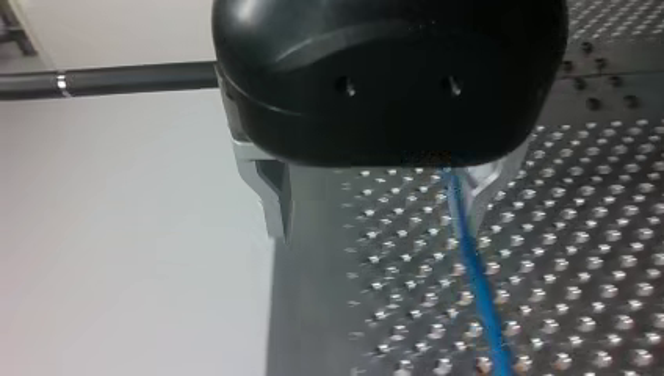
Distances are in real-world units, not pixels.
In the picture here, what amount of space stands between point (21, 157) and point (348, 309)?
0.34m

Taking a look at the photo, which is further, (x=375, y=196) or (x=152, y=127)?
(x=152, y=127)

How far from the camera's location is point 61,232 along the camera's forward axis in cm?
34.4

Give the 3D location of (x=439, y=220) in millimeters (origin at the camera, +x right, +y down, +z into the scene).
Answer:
(68, 11, 316)

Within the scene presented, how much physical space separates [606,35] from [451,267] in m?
0.34

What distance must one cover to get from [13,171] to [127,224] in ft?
0.48

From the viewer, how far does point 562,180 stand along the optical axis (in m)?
0.34

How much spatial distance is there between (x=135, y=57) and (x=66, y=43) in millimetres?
226

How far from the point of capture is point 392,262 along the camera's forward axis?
29.4 centimetres

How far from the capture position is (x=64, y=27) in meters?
1.61

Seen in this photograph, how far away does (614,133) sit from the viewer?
1.201ft

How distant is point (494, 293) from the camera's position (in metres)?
0.27

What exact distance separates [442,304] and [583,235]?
10.6 cm

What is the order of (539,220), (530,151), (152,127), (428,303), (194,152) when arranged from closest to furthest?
1. (428,303)
2. (539,220)
3. (530,151)
4. (194,152)
5. (152,127)

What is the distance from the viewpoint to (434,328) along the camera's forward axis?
0.26 m

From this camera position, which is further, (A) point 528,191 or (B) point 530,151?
(B) point 530,151

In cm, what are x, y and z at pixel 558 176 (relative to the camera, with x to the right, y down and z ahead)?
(15.6, -1.9, 33.7)

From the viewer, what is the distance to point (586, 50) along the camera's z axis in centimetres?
45.0

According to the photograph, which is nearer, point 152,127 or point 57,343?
point 57,343

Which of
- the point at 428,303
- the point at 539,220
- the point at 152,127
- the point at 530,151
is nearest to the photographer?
the point at 428,303

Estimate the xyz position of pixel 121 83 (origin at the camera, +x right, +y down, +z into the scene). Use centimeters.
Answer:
(-23.8, -13.1, 52.7)

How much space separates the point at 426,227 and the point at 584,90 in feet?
0.69

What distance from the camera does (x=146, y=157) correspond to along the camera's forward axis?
407 millimetres
